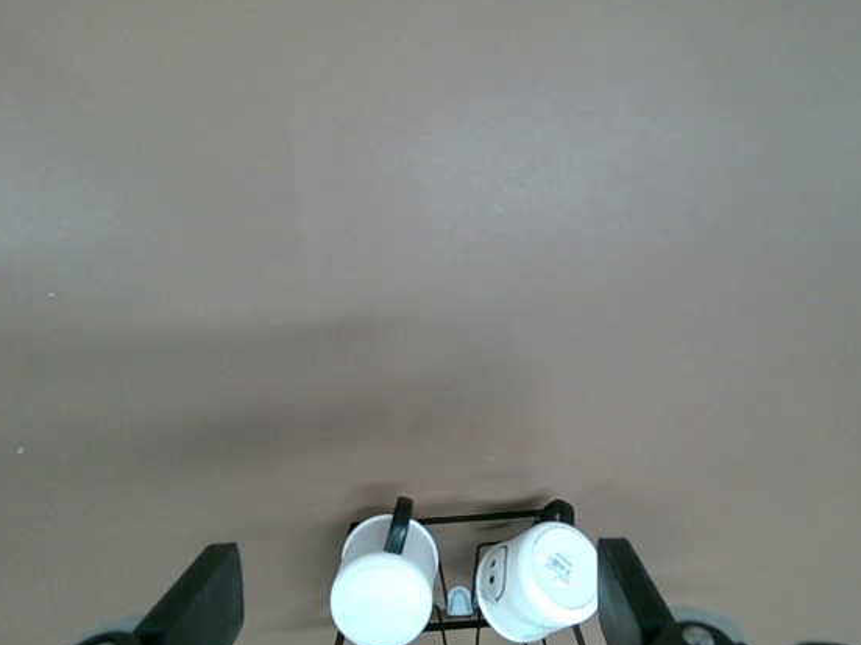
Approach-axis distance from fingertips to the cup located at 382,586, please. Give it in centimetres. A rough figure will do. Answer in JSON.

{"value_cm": 32}

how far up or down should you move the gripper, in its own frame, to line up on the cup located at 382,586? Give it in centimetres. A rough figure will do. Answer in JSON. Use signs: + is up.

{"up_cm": -19}

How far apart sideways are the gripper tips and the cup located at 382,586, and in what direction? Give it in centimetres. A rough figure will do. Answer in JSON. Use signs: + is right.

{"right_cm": -5}

